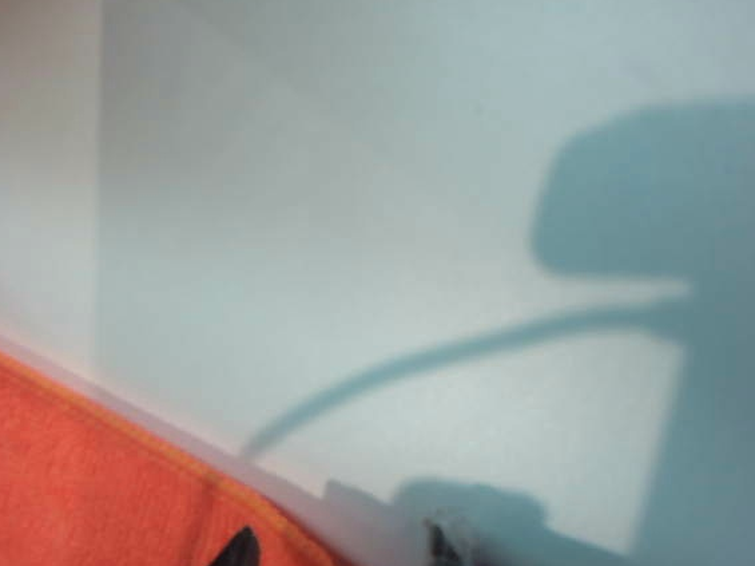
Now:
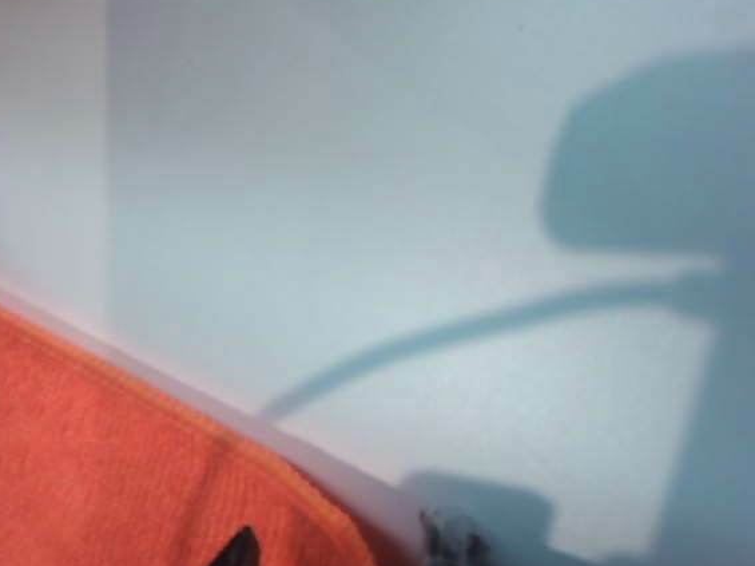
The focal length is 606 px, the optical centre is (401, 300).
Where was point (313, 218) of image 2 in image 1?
[295, 271]
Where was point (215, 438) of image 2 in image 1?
[199, 476]
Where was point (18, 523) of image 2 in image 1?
[0, 559]
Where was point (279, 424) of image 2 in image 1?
[259, 462]
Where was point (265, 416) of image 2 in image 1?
[246, 455]
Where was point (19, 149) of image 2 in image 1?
[14, 198]
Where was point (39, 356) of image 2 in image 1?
[27, 396]
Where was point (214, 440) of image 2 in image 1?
[197, 479]
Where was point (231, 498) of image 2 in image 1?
[213, 533]
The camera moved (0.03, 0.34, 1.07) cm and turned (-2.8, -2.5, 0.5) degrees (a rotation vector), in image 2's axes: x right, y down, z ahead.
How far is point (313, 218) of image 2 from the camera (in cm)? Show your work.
Same point in image 1: (295, 271)
Lens distortion: small
With the camera's turn undone = (295, 271) rotated by (2.8, 2.5, -0.5) degrees = (321, 242)
Disparity in y = 242 - 218 = 24 px
Pixels from centre = 242 - 300 = -58 px
Depth = (focal length × move down - pixels from centre × move ahead) / disparity = (606 × 0.34 - (-58) × 1.07) / 24 = (206.04 - (-62.06)) / 24 = 268.1 / 24 = 11.2 cm
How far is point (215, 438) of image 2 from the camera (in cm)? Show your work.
Same point in image 1: (199, 476)
Lens distortion: small
With the camera's turn undone = (199, 476) rotated by (2.8, 2.5, -0.5) degrees = (232, 444)
Disparity in x = 232 - 215 = 17 px
Pixels from centre = 232 - 401 = -169 px
Depth = (focal length × move right - pixels from centre × move ahead) / disparity = (606 × 0.03 - (-169) × 1.07) / 17 = (18.18 - (-180.83)) / 17 = 199.01 / 17 = 11.7 cm
